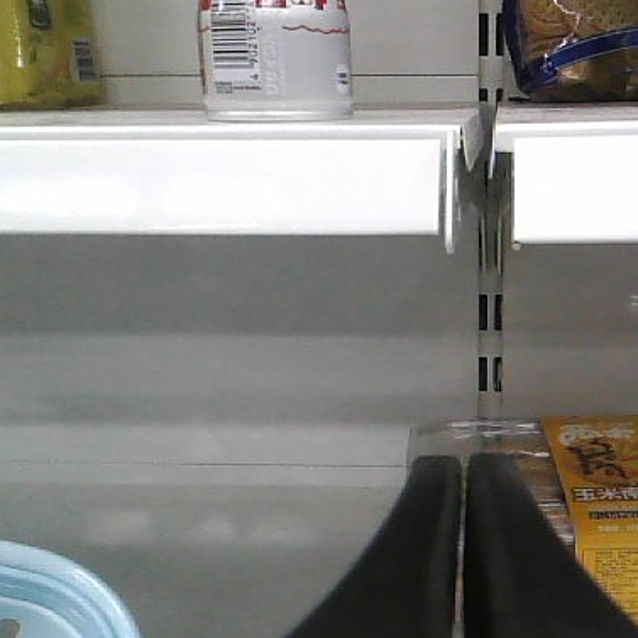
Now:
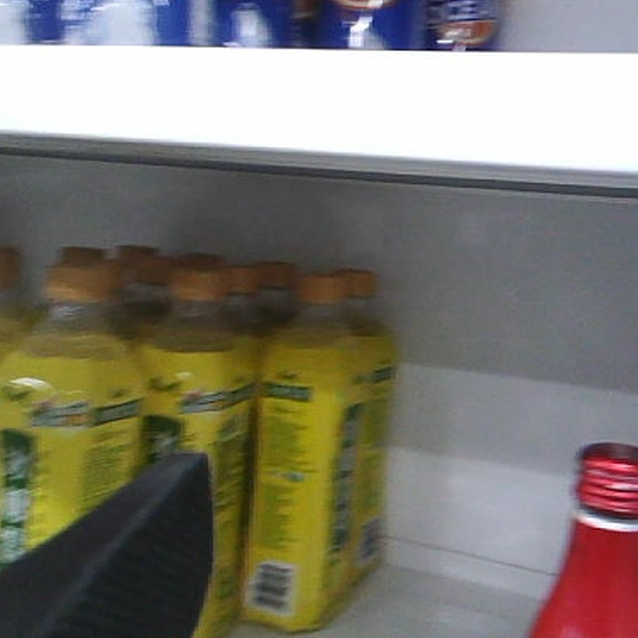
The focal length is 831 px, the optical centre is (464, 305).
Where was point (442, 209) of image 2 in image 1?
out of view
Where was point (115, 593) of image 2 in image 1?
on the gripper
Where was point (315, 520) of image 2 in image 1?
out of view
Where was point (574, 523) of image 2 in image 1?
out of view
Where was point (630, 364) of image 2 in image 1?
out of view
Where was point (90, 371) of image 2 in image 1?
out of view
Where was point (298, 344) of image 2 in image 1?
out of view
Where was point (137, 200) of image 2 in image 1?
out of view
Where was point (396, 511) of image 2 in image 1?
[114, 47]
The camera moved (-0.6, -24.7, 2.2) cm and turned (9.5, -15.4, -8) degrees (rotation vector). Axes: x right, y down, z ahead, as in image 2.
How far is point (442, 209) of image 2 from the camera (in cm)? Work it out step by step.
In image 1: out of view, so can't triangulate
Estimated depth ≈ 58.9 cm
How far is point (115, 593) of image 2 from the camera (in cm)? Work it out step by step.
In image 1: it moves with the camera, so can't triangulate
Estimated depth ≈ 8.6 cm
